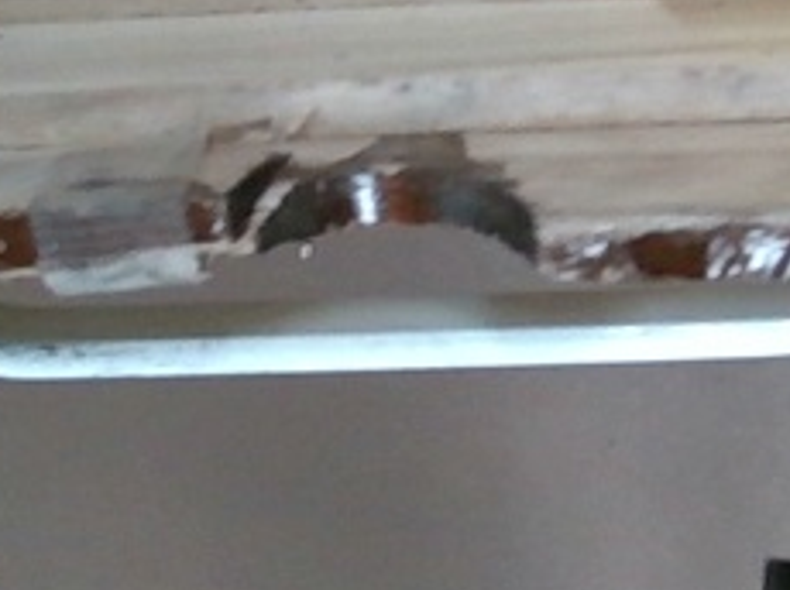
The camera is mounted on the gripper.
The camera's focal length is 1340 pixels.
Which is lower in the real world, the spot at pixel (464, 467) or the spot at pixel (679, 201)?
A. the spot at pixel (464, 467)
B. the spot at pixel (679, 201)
A
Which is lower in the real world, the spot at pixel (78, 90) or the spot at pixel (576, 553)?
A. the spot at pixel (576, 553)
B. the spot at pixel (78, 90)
A
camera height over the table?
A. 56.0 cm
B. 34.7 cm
B
